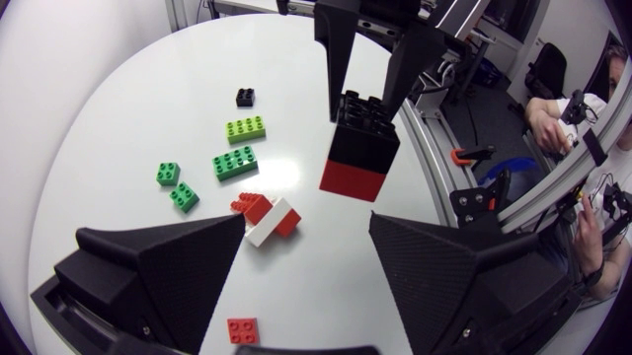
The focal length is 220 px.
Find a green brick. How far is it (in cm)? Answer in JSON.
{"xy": [233, 163], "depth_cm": 31.3}
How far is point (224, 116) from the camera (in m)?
0.392
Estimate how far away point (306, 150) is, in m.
0.358
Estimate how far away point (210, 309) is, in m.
0.071
